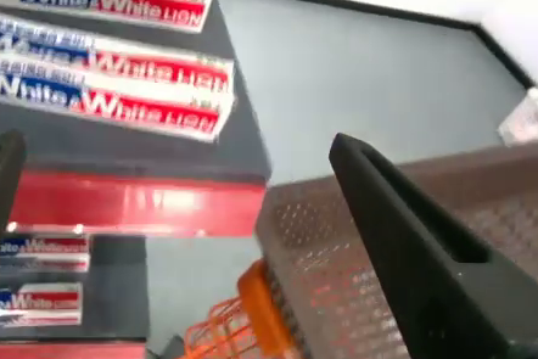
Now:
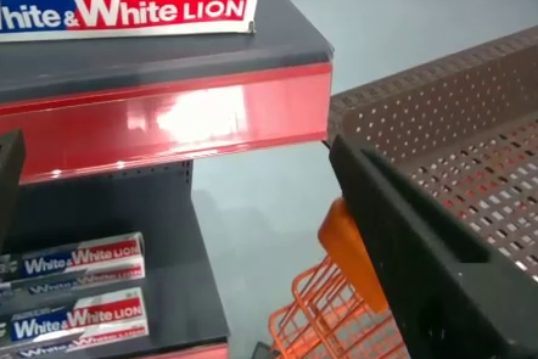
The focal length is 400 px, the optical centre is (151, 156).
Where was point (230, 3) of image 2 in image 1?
[203, 120]
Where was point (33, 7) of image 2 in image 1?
[46, 87]
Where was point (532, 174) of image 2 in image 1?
hidden
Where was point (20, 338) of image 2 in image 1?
out of view
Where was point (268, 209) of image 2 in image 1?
hidden
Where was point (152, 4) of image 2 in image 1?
[143, 108]
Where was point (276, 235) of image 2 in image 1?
[214, 243]
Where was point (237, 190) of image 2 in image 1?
hidden
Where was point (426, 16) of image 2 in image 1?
[398, 67]
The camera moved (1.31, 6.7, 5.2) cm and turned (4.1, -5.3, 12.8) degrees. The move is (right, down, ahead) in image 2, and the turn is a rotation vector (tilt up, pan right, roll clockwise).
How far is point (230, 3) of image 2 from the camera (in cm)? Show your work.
Match in image 1: (203, 120)
Lens distortion: small
Without the rotation = (203, 120) rotated by (-4.1, 5.3, -12.8) degrees = (234, 133)
Shift in y = 133 − 3 = 130 px
Pixels from centre = 133 − 156 = -23 px
Depth = (focal length × move down − pixels from centre × move ahead) / shift = (400 × 6.7 − (-23) × 5.2) / 130 = (2680 − (-119.6)) / 130 = 2799.6 / 130 = 21.5 cm
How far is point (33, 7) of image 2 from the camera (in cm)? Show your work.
Match in image 1: (46, 87)
Lens distortion: small
Without the rotation = (46, 87) rotated by (-4.1, 5.3, -12.8) degrees = (76, 137)
Shift in y = 137 − 7 = 130 px
Pixels from centre = 137 − 156 = -19 px
Depth = (focal length × move down − pixels from centre × move ahead) / shift = (400 × 6.7 − (-19) × 5.2) / 130 = (2680 − (-98.8)) / 130 = 2778.8 / 130 = 21.4 cm
